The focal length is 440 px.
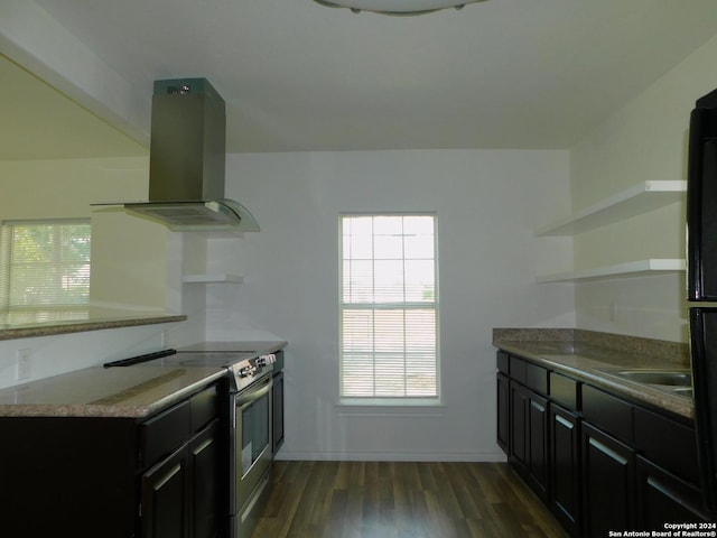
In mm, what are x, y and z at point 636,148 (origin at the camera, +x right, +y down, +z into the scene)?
(1764, -763, 2805)

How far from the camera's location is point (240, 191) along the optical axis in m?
3.81

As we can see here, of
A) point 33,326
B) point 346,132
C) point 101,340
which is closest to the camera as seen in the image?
point 33,326

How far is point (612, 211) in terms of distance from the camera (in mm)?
2676

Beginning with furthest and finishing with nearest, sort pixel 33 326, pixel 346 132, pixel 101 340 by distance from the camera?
pixel 346 132 > pixel 101 340 > pixel 33 326

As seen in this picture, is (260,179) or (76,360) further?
(260,179)

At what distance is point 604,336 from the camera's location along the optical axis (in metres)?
3.18

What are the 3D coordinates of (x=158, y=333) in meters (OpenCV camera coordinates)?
(-1.38, 0.45, 3.06)

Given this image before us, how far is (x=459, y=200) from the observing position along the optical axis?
3.76 meters

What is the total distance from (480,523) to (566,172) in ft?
9.16

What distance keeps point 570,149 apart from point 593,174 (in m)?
0.45

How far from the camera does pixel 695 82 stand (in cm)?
229

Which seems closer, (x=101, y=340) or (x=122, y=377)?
(x=122, y=377)

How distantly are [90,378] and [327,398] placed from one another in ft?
6.55

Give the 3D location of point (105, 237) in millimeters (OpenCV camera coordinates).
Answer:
(-2060, -260, 3609)

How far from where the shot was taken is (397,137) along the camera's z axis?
3.46 metres

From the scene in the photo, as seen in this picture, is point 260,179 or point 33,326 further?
point 260,179

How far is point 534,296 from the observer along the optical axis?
3.68 metres

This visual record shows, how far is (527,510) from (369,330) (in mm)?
1709

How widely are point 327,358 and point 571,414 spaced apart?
198 centimetres

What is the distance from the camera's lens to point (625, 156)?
293cm

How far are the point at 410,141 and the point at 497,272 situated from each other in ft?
4.27

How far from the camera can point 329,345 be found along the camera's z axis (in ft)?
12.1
